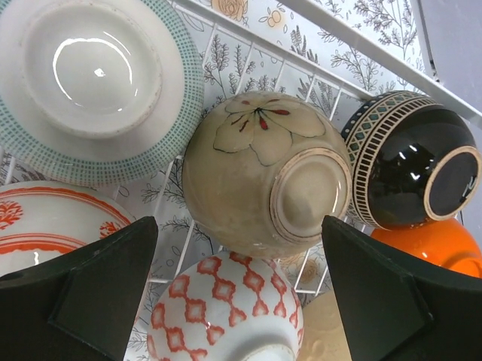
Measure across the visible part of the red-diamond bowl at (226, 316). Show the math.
Physical size ~ 9.7 cm
Edge pixels: (154, 306), (300, 306)
Size in the image = 300 - 154 = 146 px
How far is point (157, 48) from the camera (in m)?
0.122
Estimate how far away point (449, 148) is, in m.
0.187
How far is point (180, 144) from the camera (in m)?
0.153
